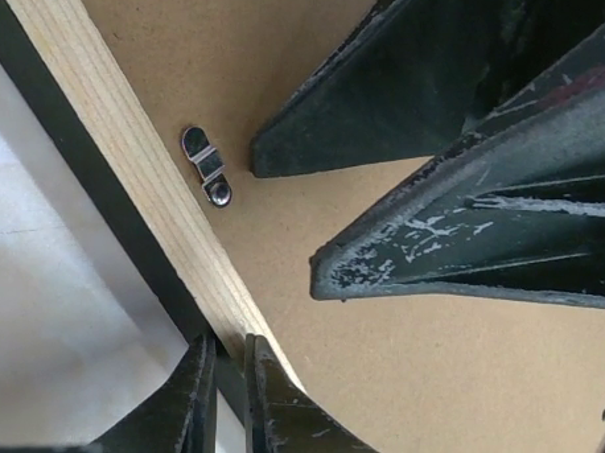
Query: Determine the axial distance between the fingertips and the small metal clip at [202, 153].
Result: about 3.8 cm
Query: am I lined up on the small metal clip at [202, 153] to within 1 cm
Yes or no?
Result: no
